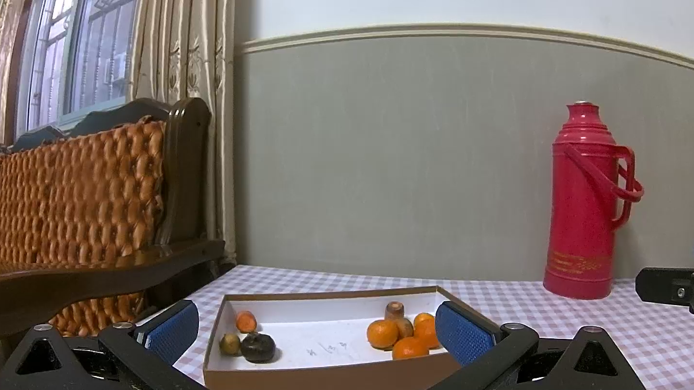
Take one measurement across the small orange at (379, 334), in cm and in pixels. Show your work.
True size ≈ 3.9 cm
Edge pixels: (366, 334), (398, 334)
Size in the image = 398 - 366 = 32 px
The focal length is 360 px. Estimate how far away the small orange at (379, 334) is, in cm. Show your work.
Distance = focal length * true size / size in the image = 360 * 3.9 / 32 = 43.9 cm
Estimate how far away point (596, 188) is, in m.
0.51
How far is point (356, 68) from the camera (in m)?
0.77
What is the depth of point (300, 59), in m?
0.81
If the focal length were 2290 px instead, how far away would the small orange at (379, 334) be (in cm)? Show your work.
Distance = focal length * true size / size in the image = 2290 * 3.9 / 32 = 279.1 cm
